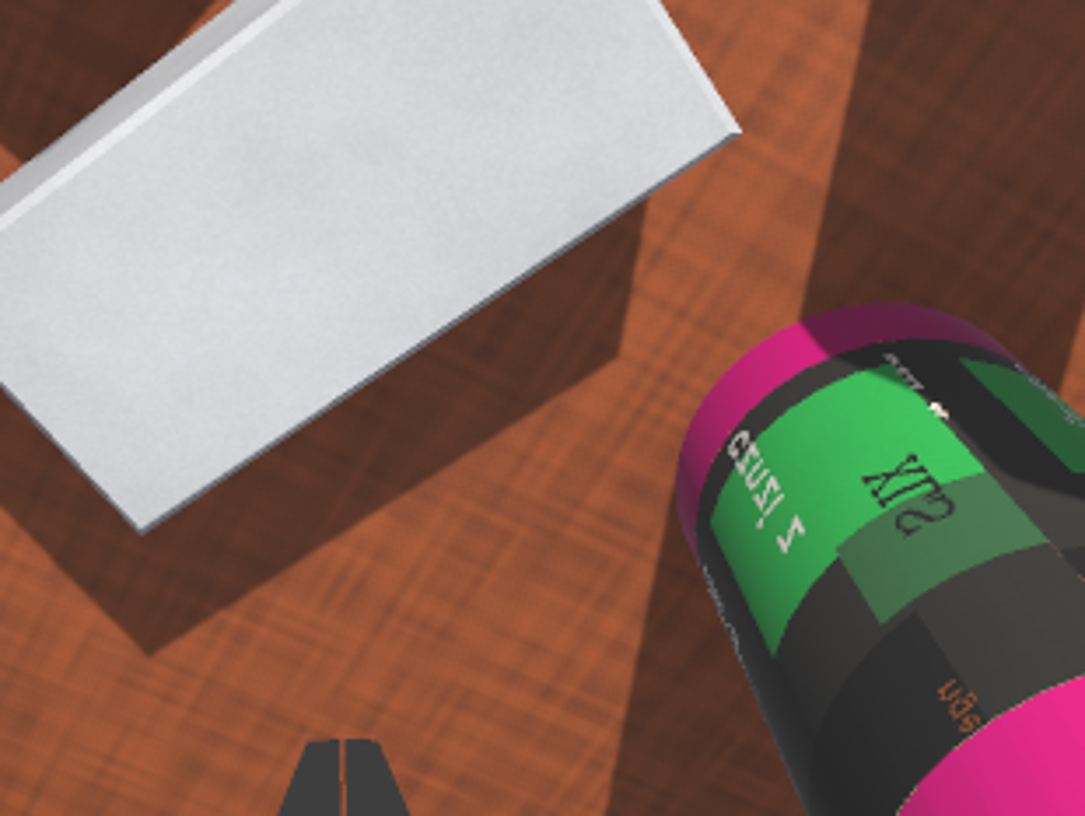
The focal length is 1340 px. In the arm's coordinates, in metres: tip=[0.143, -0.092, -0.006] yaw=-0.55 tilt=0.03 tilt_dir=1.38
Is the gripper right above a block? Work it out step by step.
Block: at (330, 173)
Spot straight below the gripper: (343, 424)
Offset right in the picture ~ -0.001 m
Offset up in the picture ~ 0.058 m
Picture right, in the arm's axes = (cos(yaw), sin(yaw)) = (cos(-0.55), sin(-0.55)) = (0.853, -0.523)
Picture up, in the arm's axes = (-sin(yaw), cos(yaw)) = (0.523, 0.853)
Move = offset right * picture right + offset up * picture up = -0.001 * (0.853, -0.523) + 0.058 * (0.523, 0.853) = (0.029, 0.050) m
Goal = tip + move = (0.143, -0.092) + (0.029, 0.050) = (0.172, -0.042) m
Distance to move = sqrt(0.029**2 + 0.050**2) = 0.058 m
Lined up (within 0.02 m)? 0.058 >= 0.02, so no
